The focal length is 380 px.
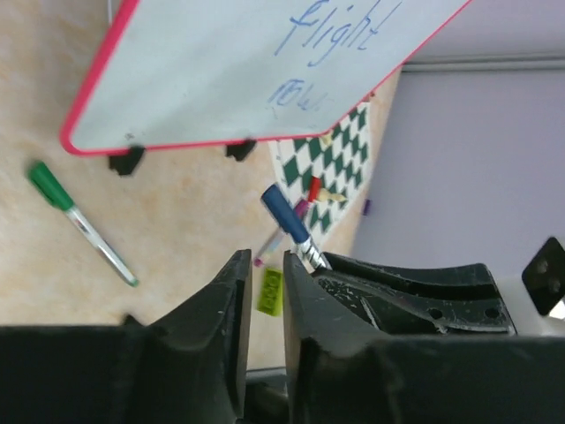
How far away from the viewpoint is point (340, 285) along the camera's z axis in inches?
9.76

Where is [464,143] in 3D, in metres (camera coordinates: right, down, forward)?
(0.388, -0.146, 0.832)

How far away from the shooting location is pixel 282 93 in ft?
1.221

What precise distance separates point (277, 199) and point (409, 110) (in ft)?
2.559

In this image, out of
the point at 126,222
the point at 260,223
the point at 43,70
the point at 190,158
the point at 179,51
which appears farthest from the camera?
the point at 260,223

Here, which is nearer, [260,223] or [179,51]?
[179,51]

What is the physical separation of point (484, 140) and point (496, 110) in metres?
0.068

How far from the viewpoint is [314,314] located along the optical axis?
8.5 cm

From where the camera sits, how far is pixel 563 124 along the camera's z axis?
0.753 meters

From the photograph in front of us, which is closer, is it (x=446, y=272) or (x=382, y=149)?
(x=446, y=272)

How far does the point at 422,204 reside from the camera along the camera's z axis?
840 mm

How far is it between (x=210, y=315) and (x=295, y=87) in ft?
1.087

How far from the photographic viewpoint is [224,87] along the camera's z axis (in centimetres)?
30.1

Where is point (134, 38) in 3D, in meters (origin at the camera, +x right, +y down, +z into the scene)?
(-0.080, -0.094, 0.202)

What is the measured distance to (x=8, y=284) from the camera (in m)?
0.262

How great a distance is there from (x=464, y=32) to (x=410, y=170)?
294mm

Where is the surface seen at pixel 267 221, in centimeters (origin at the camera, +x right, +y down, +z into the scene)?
(-2.2, 1.3, 53.1)

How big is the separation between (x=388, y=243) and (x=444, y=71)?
0.418 metres

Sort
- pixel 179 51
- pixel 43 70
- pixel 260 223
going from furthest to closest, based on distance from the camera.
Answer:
pixel 260 223 > pixel 43 70 > pixel 179 51

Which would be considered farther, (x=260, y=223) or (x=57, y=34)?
(x=260, y=223)

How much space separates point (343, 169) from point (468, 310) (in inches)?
19.37

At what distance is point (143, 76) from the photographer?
0.763 ft

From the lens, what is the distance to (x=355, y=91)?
49.6 centimetres
